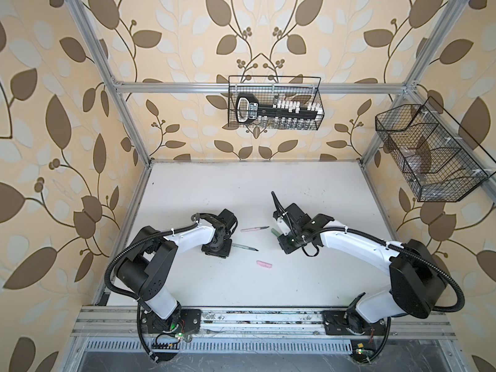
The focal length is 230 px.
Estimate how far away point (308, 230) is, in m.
0.619
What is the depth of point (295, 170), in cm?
121.4
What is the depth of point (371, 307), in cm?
58.8
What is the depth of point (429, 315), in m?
0.433
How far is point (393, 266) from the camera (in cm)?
44.0
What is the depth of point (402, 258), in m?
0.468
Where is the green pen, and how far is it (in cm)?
(243, 247), 91.3 cm
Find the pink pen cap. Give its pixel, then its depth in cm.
(259, 263), 87.7 cm
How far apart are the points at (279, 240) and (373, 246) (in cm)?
32.4
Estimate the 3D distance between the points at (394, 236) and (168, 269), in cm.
97.2
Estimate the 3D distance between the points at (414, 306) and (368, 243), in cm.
13.4
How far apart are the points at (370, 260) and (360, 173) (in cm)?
78.6
